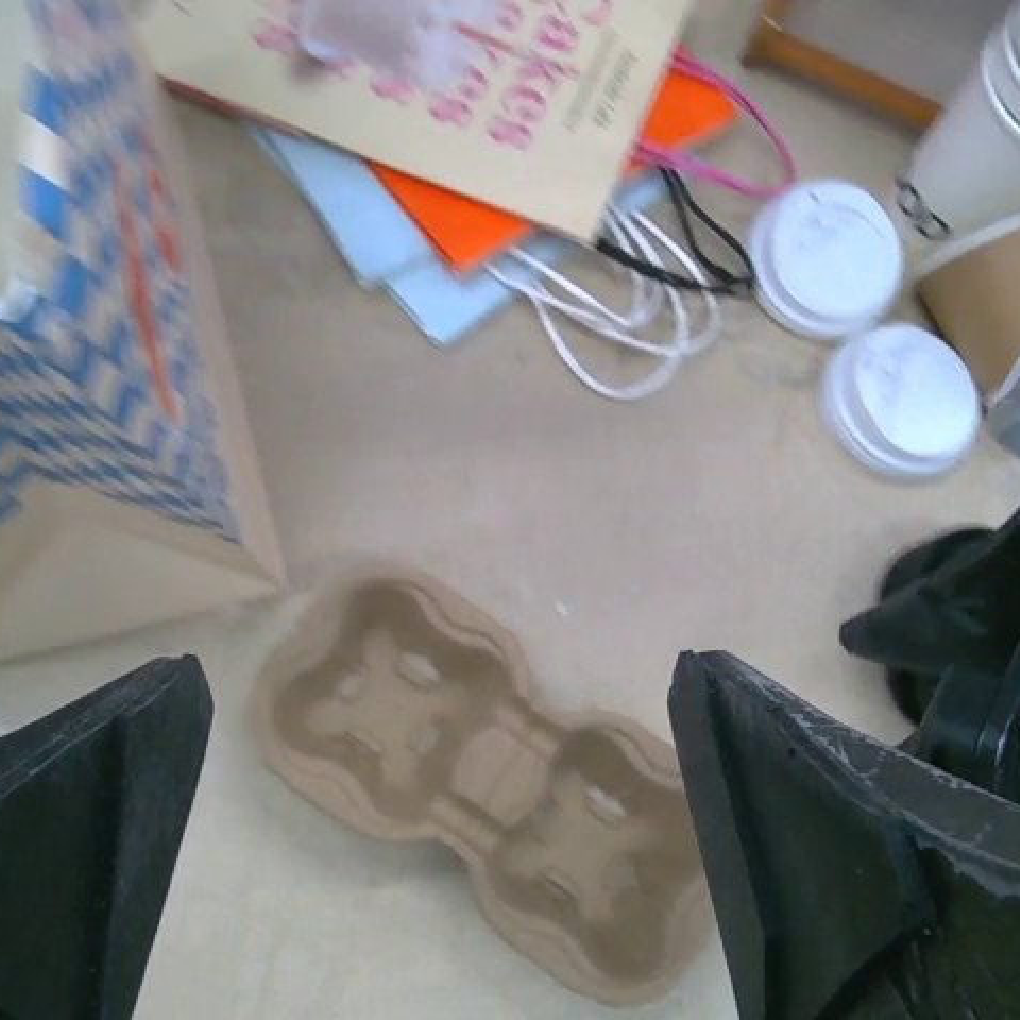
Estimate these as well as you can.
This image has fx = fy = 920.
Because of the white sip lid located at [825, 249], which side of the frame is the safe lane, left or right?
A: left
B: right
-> A
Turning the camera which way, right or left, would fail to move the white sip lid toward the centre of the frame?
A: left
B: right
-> A
